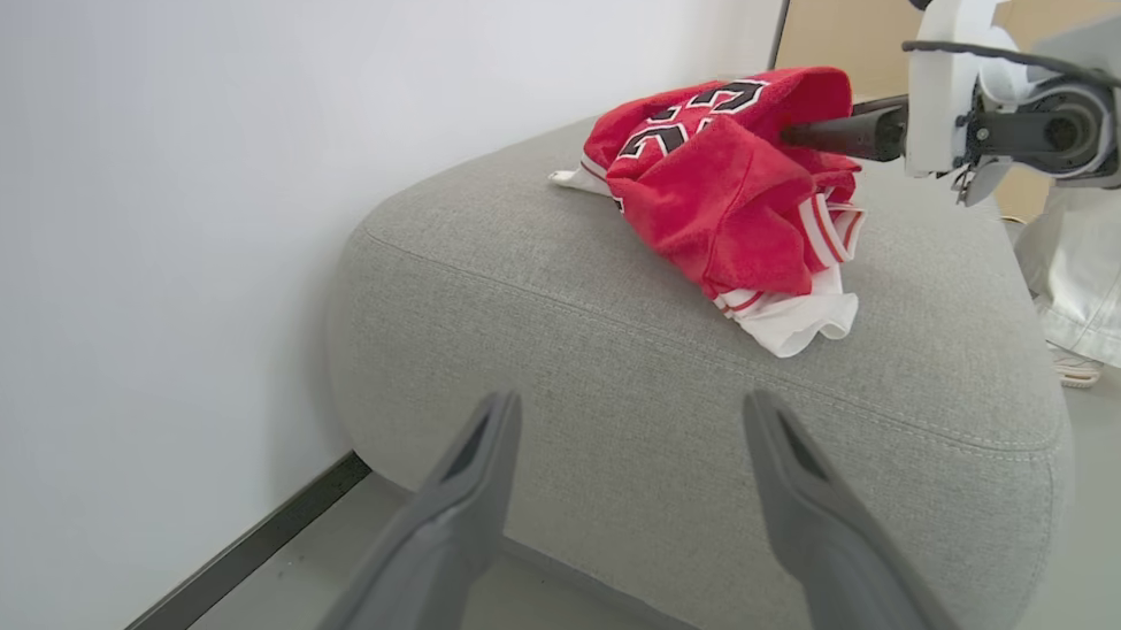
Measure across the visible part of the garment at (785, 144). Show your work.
Physical size ≈ 14.4 cm
Edge pixels: (684, 273), (842, 73)
Size in pixels = √((842 − 684)² + (273 − 73)²) = 255 px
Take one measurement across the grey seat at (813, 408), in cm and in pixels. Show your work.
Physical size ≈ 50.3 cm
Edge pixels: (350, 242), (1068, 500)
Size in pixels = √((1068 − 350)² + (500 − 242)²) = 763 px
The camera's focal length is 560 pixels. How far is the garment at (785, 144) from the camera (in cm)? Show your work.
Depth = focal length × physical size ÷ size in pixels = 560 × 14.4 ÷ 255 = 31.6 cm
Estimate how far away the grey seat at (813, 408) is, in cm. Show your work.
Depth = focal length × physical size ÷ size in pixels = 560 × 50.3 ÷ 763 = 36.9 cm
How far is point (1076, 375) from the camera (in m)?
0.977
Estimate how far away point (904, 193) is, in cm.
57.3
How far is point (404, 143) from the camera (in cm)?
51.5
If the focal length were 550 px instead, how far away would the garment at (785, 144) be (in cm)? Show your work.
Depth = focal length × physical size ÷ size in pixels = 550 × 14.4 ÷ 255 = 31.1 cm
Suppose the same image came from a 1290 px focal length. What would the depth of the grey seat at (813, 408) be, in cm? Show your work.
Depth = focal length × physical size ÷ size in pixels = 1290 × 50.3 ÷ 763 = 85.0 cm
